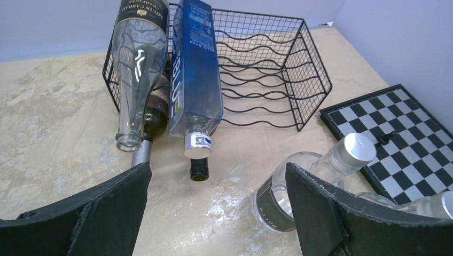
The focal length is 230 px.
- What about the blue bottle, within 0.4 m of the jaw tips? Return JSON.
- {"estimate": true}
